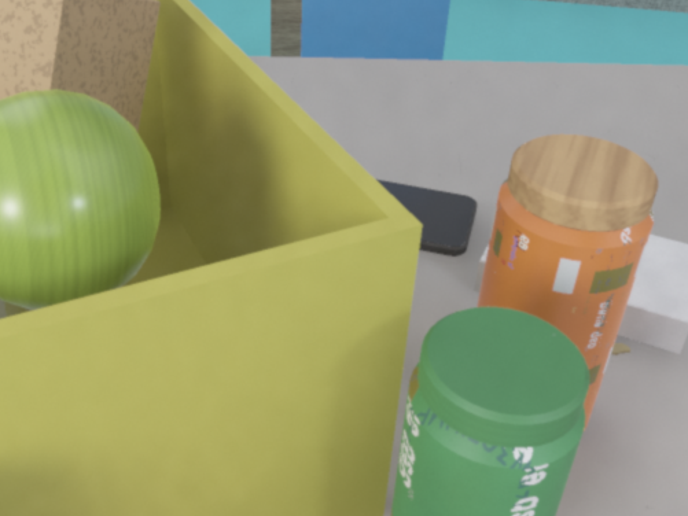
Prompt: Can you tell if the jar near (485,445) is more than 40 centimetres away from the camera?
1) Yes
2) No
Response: 2

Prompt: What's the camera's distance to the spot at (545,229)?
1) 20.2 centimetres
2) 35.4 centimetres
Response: 2

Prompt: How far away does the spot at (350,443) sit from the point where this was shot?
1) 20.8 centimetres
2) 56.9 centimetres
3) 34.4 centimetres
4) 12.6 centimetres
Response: 3

